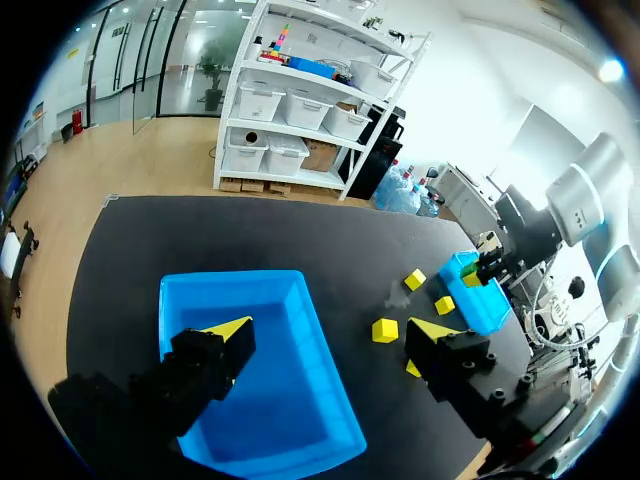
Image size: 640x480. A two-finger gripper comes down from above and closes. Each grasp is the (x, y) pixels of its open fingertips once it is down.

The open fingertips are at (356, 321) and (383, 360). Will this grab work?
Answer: No

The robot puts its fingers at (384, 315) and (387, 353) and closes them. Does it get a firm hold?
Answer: Yes

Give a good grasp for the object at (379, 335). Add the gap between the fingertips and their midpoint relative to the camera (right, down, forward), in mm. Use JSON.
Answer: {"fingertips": [[369, 314], [393, 352]], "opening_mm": 77, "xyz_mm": [84, 144, 312]}

